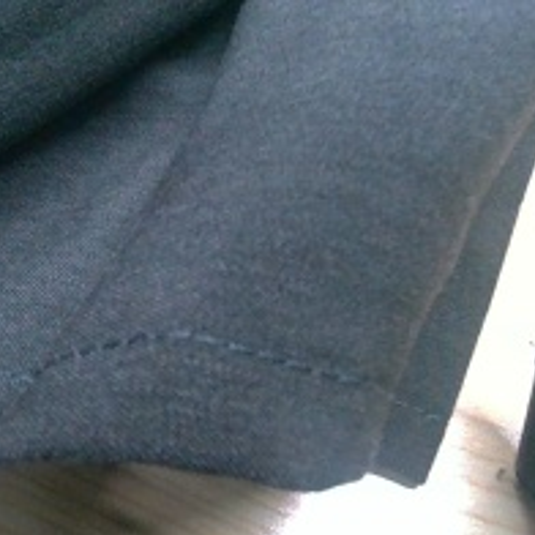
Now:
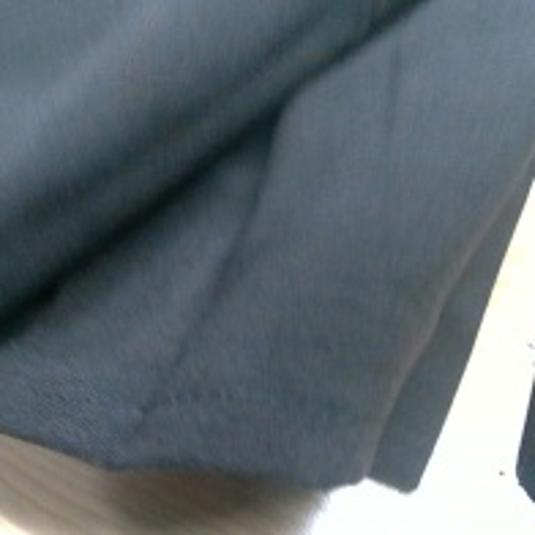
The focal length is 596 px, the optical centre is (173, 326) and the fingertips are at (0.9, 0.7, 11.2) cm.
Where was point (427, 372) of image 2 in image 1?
[435, 331]
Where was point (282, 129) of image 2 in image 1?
[247, 13]
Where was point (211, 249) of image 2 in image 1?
[148, 161]
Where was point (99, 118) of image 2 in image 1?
out of view
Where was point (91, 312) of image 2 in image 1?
out of view
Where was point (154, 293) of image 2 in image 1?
[67, 217]
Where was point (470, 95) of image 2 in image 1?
out of view
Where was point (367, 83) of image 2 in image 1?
out of view
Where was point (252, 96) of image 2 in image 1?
out of view
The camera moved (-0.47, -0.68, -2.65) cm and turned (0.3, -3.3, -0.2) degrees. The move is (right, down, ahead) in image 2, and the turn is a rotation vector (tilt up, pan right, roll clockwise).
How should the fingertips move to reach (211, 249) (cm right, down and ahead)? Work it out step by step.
In image 1: (148, 161)
Lens distortion: small
Corrected for the turn = (148, 161) rotated by (-0.3, 3.3, 0.2) degrees = (183, 164)
Shift in y = 164 - 249 = -85 px
Pixels from centre = 164 - 326 = -162 px
Depth = (focal length · move down - pixels from centre · move ahead) / shift = (596 · (-0.68) - (-162) · (-2.65)) / (-85) = (-405.28 - 429.3) / (-85) = -834.58 / (-85) = 9.8 cm
Right of the camera = (x - centre x) · depth / focal length = (211 - 173) · 9.8 / 596 = 0.6 cm
Down from the camera = (y - centre y) · depth / focal length = (249 - 326) · 9.8 / 596 = -1.3 cm
Offset = (right, down, depth) - fingertips = (0.6, -1.3, 9.8) - (0.9, 0.7, 11.2) = (-0.3, -2.0, -1.4) cm
Is that point where the fingertips would close? no
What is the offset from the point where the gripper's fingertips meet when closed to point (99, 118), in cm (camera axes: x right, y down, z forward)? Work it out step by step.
In image 1: out of view, so can't triangulate
Estimated depth ≈ 11.8 cm
Right of the camera = (x - centre x) · depth / focal length = (99 - 173) · 11.8 / 596 = -1.5 cm
Down from the camera = (y - centre y) · depth / focal length = (118 - 326) · 11.8 / 596 = -4.1 cm
Offset = (right, down, depth) - fingertips = (-1.5, -4.1, 11.8) - (0.9, 0.7, 11.2) = (-2.4, -4.8, 0.6) cm
Is that point where the fingertips would close? no
